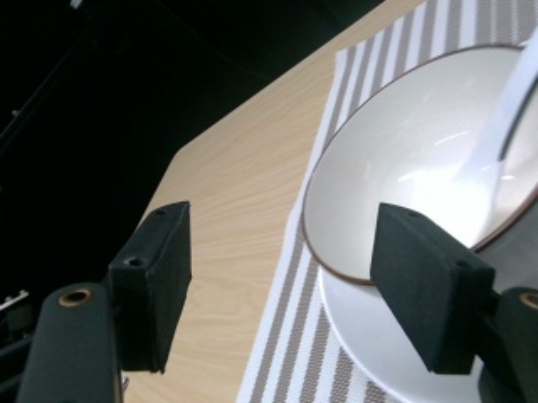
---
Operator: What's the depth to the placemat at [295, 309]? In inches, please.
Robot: I'd say 10.5 in.
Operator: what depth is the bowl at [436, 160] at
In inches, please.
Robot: 7.4 in, roughly.
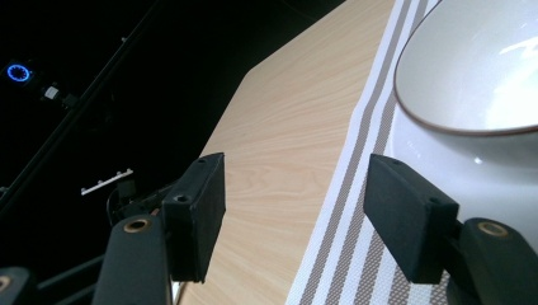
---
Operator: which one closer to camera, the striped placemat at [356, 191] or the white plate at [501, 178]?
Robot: The white plate is nearer the lens.
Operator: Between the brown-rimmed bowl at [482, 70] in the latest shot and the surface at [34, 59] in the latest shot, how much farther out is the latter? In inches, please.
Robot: Close to 33.3 in.
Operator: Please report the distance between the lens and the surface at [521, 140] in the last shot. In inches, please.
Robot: It's about 3.4 in away.
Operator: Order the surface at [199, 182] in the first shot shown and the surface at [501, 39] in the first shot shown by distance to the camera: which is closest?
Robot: the surface at [501, 39] in the first shot shown
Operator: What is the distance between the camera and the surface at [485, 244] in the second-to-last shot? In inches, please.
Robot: Depth: 4.7 in.
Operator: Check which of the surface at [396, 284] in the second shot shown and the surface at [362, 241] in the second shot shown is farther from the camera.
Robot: The surface at [362, 241] in the second shot shown, it's more distant.
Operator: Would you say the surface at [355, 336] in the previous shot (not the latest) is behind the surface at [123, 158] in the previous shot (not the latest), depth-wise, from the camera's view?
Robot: no
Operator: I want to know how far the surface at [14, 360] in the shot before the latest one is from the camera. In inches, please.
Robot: Somewhere near 2.4 in.
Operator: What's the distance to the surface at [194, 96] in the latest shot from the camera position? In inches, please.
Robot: Depth: 51.9 in.
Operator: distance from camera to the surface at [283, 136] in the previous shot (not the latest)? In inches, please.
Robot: Roughly 17.1 in from the viewpoint.
